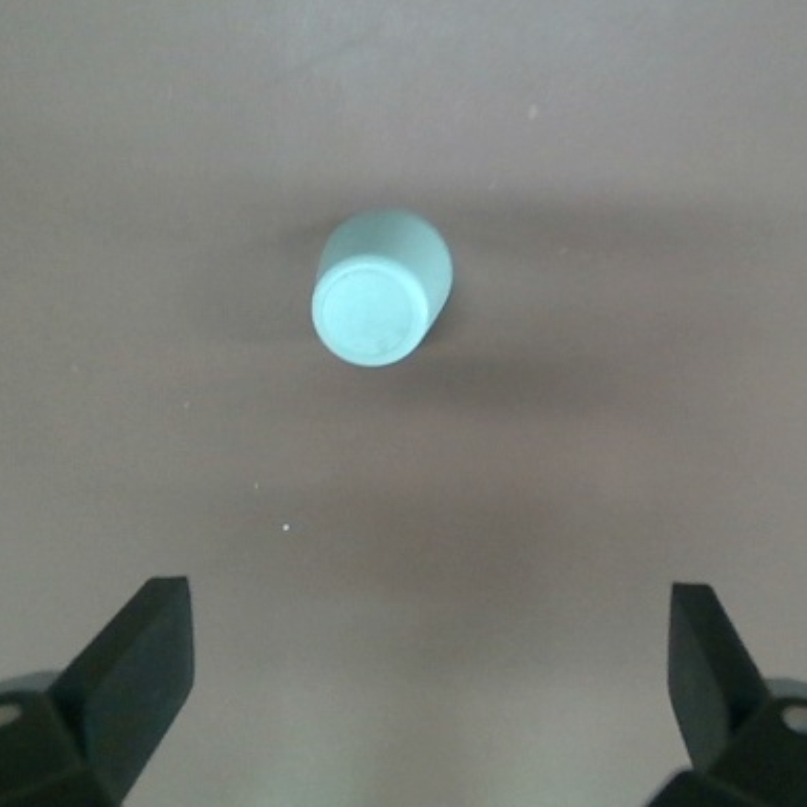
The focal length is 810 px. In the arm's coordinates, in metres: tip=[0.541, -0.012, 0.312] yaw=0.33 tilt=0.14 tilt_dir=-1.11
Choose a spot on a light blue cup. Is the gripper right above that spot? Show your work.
Light blue cup: pixel (384, 277)
Spot straight below the gripper: (458, 273)
Gap right in the image ≈ -0.033 m
Gap up in the image ≈ 0.018 m
Image right, in the arm's axes = (cos(yaw), sin(yaw)) = (cos(0.33), sin(0.33)) = (0.946, 0.324)
Image up, in the arm's axes = (-sin(yaw), cos(yaw)) = (-0.324, 0.946)
Move = gap right × image right + gap up × image up = -0.033 × (0.946, 0.324) + 0.018 × (-0.324, 0.946) = (-0.037, 0.006) m
New position = tip + move = (0.541, -0.012) + (-0.037, 0.006) = (0.504, -0.006) m
Length of the move = √((-0.037)² + 0.006²) = 0.037 m
Lined up (within 0.02 m)? 0.037 ≥ 0.02, so no
